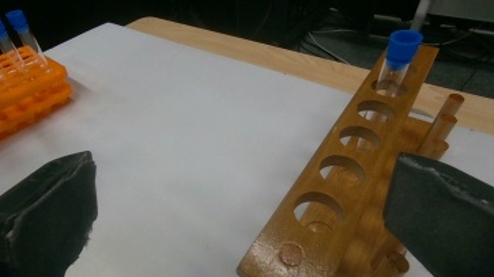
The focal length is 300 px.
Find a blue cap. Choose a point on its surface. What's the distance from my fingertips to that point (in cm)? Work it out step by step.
Where the fingertips would meet: at (232, 163), depth: about 11.2 cm
Blue cap: at (404, 41), depth: about 17.6 cm
Forward = object depth - fingertip depth = 17.6 - 11.2 = 6.4 cm
Right of the fingertips: about 10.8 cm
Down from the fingertips: about -6.9 cm
Total distance = sqrt(forward^2 + right^2 + down^2) = sqrt(6.4^2 + 10.8^2 + (-6.9)^2) = 14.3 cm
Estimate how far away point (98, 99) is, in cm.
39.1
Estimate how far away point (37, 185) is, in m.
0.066
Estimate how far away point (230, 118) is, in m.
0.332
